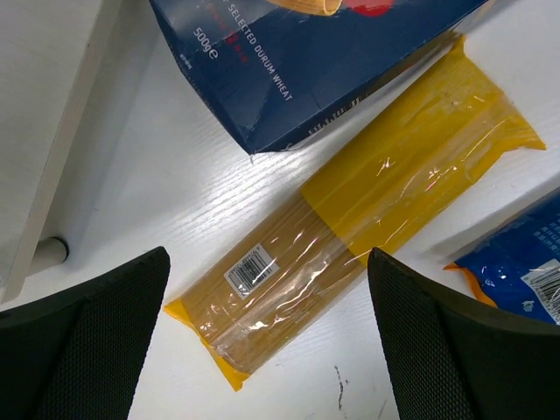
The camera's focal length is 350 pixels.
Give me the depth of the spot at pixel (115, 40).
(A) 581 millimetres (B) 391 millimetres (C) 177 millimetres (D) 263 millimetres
D
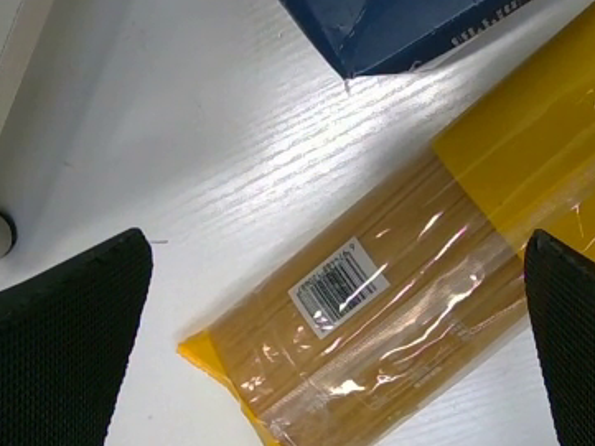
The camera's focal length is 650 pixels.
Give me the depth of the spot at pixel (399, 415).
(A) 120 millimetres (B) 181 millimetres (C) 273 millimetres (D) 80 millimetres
C
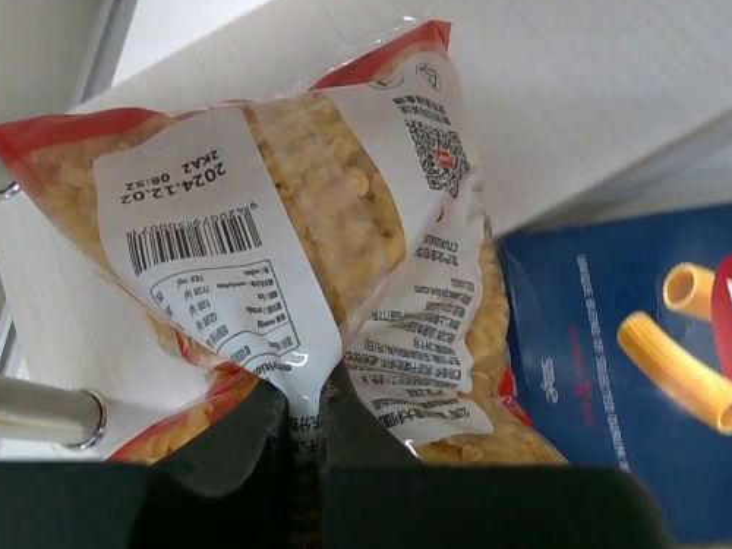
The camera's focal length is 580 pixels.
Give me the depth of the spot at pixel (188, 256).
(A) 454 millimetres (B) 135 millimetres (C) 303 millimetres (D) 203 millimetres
B
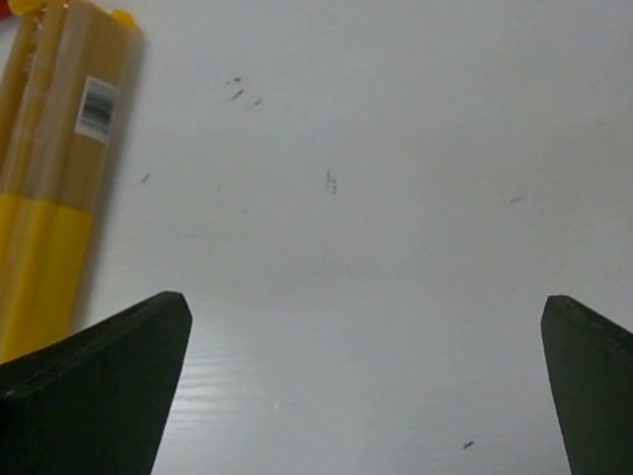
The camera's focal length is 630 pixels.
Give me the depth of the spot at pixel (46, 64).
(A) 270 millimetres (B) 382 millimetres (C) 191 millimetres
B
